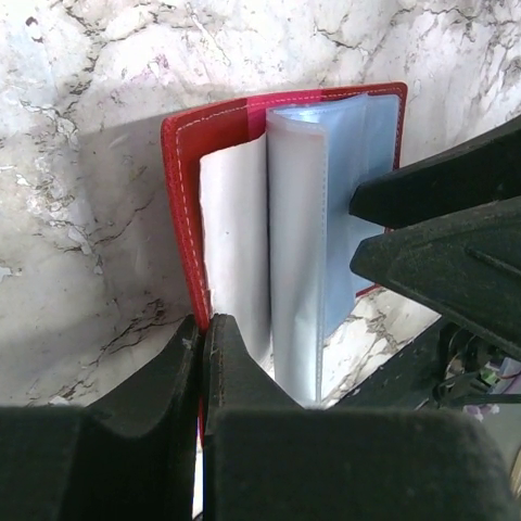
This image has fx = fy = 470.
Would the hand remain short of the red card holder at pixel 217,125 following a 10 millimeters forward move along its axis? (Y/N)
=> Y
